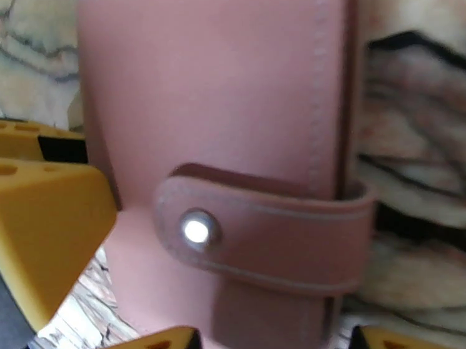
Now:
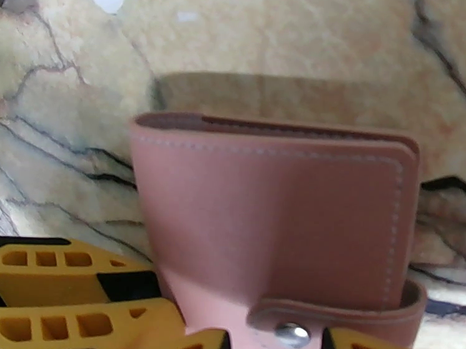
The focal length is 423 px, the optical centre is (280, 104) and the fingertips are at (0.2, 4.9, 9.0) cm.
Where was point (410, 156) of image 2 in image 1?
out of view
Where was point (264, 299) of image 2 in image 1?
[181, 177]
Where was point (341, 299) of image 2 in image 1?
[259, 179]
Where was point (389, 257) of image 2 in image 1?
[313, 118]
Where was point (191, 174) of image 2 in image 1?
[119, 26]
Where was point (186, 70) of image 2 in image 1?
out of view
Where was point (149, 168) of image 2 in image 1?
[89, 30]
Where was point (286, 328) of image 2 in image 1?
[192, 216]
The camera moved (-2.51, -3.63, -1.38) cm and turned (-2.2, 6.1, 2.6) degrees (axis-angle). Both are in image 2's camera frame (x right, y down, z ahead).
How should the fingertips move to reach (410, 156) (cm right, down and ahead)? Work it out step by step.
In image 1: out of view, so can't triangulate
Estimated depth ≈ 8.3 cm
Right of the camera ≈ 2.7 cm
Down from the camera ≈ 1.1 cm
From the fingertips = (right, down, depth) - fingertips = (2.7, 1.1, 8.3) - (0.2, 4.9, 9.0) = (2.5, -3.8, -0.7) cm
Between the fingers? no
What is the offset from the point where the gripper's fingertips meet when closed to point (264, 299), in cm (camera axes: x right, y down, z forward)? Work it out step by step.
In image 1: (181, 177)
Lens distortion: too large to triangulate
Estimated depth ≈ 9.9 cm
Right of the camera ≈ -0.4 cm
Down from the camera ≈ 5.0 cm
From the fingertips = (right, down, depth) - fingertips = (-0.4, 5.0, 9.9) - (0.2, 4.9, 9.0) = (-0.6, 0.1, 0.9) cm
Between the fingers? maybe
